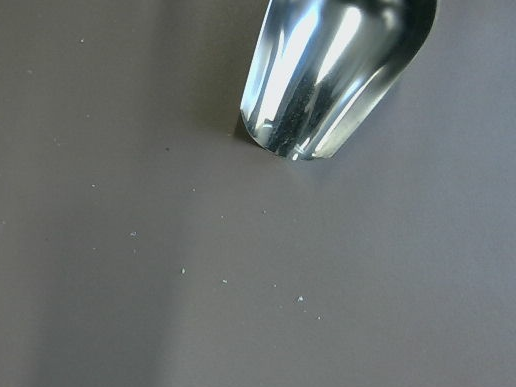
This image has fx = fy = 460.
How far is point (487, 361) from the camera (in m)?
0.299
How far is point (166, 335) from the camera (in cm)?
30.7
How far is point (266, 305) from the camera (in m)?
0.306
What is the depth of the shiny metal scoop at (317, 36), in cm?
27.4
